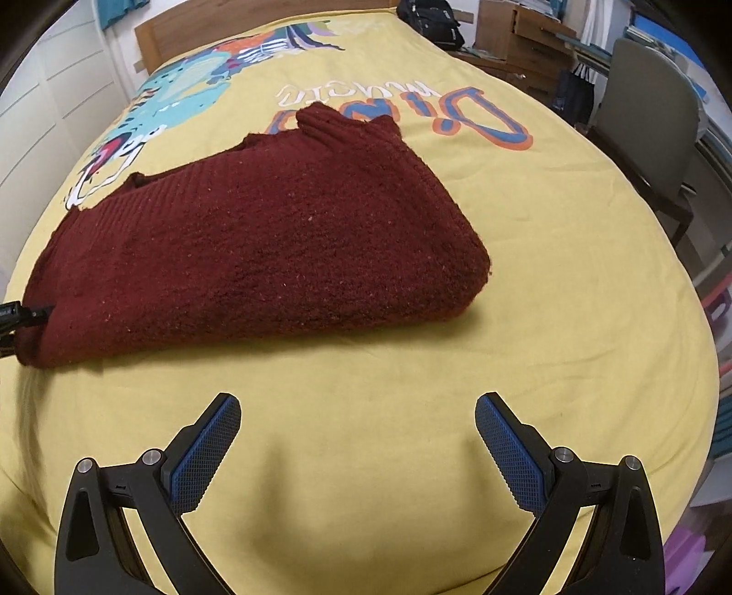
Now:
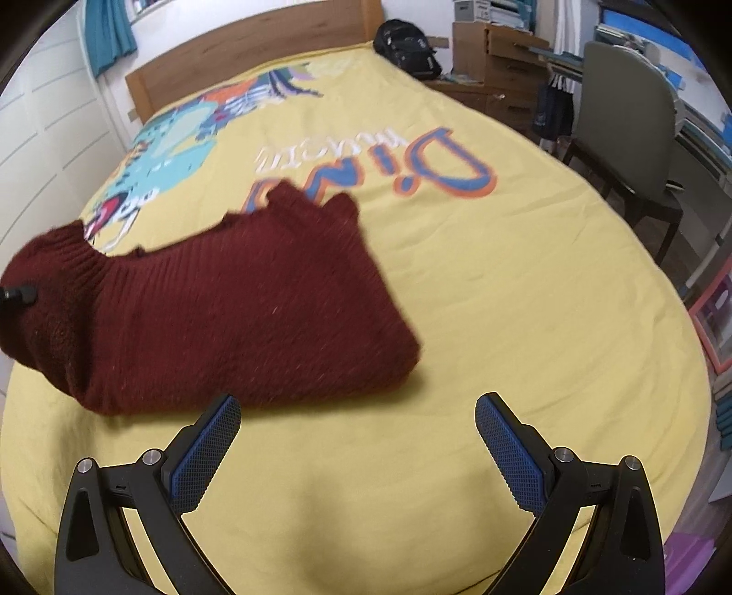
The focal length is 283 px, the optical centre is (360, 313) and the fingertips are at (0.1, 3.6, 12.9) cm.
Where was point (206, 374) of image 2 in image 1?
[216, 293]
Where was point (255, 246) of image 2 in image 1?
[283, 159]
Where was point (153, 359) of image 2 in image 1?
[148, 282]
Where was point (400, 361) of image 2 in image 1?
[469, 279]
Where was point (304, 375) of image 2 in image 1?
[348, 293]
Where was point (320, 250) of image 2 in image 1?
[364, 161]
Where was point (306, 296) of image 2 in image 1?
[350, 205]
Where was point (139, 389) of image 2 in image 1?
[126, 320]
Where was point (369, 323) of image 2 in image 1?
[431, 235]
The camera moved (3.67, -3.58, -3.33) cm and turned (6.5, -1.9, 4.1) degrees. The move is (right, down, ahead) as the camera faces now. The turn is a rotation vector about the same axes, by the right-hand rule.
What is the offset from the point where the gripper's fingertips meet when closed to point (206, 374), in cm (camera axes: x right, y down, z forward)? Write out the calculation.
Same point in image 1: (216, 293)
Lens distortion: too large to triangulate
Depth ≈ 19.3 cm
Right of the camera ≈ -12.0 cm
Down from the camera ≈ 4.8 cm
Offset = (right, down, depth) - fingertips = (-12.0, 4.8, 19.3) - (0.1, 3.6, 12.9) = (-12.1, 1.2, 6.4) cm
Between the fingers? no
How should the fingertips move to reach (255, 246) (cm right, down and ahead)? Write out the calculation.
Same point in image 1: (283, 159)
Lens distortion: too large to triangulate
Depth ≈ 25.8 cm
Right of the camera ≈ -10.2 cm
Down from the camera ≈ -6.5 cm
Offset = (right, down, depth) - fingertips = (-10.2, -6.5, 25.8) - (0.1, 3.6, 12.9) = (-10.3, -10.1, 12.9) cm
Between the fingers? no
